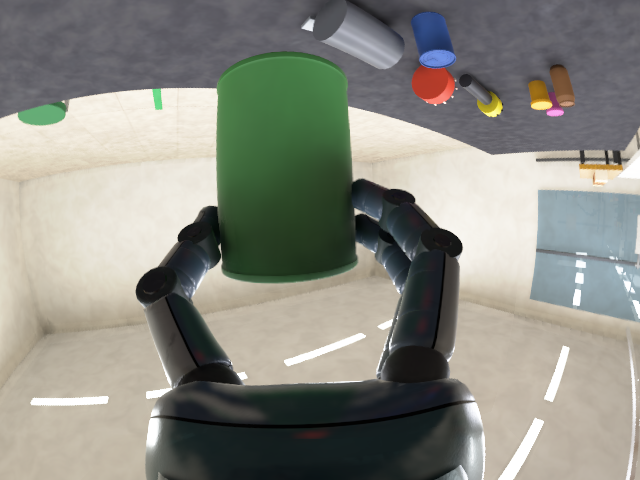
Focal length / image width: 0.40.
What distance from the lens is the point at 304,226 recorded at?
89mm

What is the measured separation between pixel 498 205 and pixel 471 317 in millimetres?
2209

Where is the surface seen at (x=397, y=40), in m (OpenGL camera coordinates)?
(0.132, 0.340, -0.325)

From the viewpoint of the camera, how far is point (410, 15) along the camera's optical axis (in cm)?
29.8

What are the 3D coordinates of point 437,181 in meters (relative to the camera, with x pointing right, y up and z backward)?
(2.650, 1.319, -5.200)

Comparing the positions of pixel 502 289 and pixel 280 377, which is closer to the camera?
pixel 280 377

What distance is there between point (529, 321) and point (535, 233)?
1633mm

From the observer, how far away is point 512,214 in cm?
378.0

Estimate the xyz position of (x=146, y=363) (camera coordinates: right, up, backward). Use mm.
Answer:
(-2667, -1899, -2937)

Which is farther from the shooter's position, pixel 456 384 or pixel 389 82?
pixel 389 82

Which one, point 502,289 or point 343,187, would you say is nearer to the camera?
point 343,187

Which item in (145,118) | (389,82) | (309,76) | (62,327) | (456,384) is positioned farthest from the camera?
(62,327)

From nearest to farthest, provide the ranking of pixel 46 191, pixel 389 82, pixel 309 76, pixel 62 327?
pixel 309 76 < pixel 389 82 < pixel 46 191 < pixel 62 327

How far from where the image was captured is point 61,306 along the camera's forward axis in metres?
3.178

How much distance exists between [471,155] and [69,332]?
9.309m

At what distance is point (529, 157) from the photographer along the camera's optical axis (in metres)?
3.289

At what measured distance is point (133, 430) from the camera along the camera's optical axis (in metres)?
1.642

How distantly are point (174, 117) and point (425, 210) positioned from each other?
533.6cm

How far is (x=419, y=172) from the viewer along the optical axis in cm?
559.7

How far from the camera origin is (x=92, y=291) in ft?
11.845

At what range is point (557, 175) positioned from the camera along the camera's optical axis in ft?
9.440

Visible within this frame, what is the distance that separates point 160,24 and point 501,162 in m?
5.265

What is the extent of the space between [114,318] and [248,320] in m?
2.982
